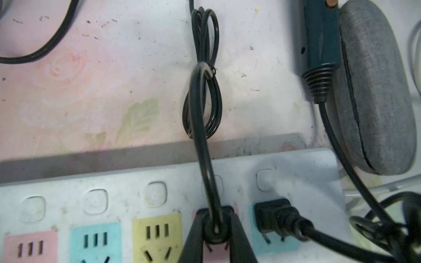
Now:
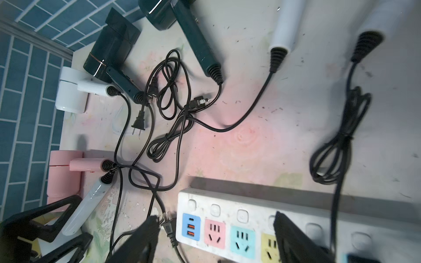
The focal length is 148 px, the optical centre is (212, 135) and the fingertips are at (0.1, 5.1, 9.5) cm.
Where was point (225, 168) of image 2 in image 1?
[34, 129]
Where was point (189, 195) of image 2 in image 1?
out of view
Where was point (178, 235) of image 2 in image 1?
out of view
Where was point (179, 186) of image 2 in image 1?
out of view
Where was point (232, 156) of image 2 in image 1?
[46, 104]
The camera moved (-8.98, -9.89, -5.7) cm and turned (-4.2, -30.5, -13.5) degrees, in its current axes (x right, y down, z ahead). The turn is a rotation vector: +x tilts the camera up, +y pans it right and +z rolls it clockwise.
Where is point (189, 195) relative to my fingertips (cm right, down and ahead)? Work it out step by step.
Match in image 1: out of view, so can't triangulate
Depth ~ 24.4 cm
Right of the camera ~ -3.6 cm
Down from the camera ~ 9.2 cm
From the fingertips = (right, down, depth) - fingertips = (-3.6, 9.2, 24.4) - (0.1, 5.1, 9.5) = (-3.7, 4.1, 14.9) cm
Between the fingers? no
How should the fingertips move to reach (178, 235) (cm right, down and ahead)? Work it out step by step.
Match in image 1: out of view, so can't triangulate
Depth ~ 24.6 cm
Right of the camera ~ -5.6 cm
Down from the camera ~ 15.4 cm
From the fingertips = (right, down, depth) - fingertips = (-5.6, 15.4, 24.6) - (0.1, 5.1, 9.5) = (-5.7, 10.3, 15.1) cm
Between the fingers? no
